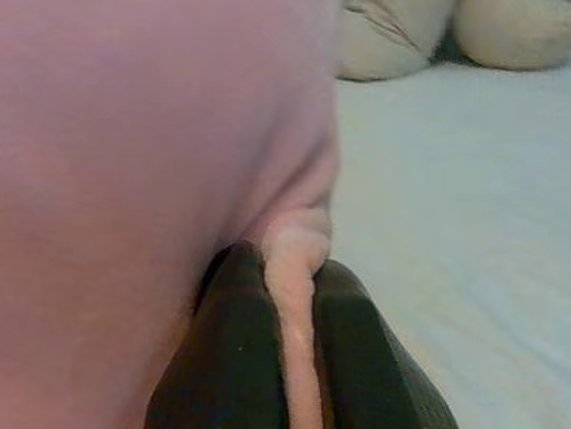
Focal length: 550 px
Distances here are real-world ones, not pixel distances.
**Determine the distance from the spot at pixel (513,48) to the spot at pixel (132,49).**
1.058 m

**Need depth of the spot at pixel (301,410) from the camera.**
0.065 m

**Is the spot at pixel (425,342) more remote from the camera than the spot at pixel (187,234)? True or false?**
true

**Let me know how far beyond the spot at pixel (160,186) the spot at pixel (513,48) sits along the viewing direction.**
0.929 m

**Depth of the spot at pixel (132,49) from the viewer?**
0.077 m

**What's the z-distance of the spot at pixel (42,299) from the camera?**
0.073 m

